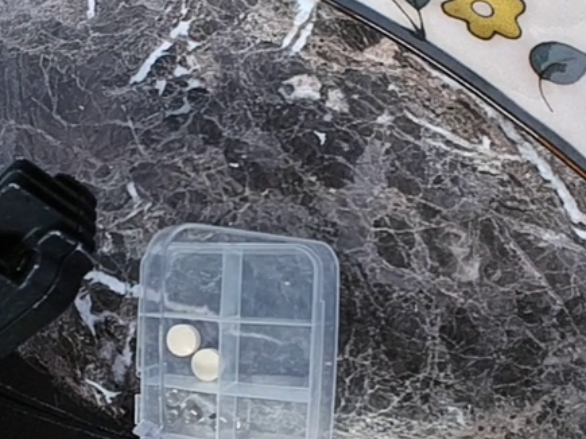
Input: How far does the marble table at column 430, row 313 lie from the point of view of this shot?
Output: 15.7 centimeters
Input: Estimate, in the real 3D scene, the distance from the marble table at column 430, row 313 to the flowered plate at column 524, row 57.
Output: 10.1 centimeters
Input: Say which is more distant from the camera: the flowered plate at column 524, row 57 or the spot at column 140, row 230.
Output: The spot at column 140, row 230
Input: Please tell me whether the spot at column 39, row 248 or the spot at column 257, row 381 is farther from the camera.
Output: The spot at column 257, row 381
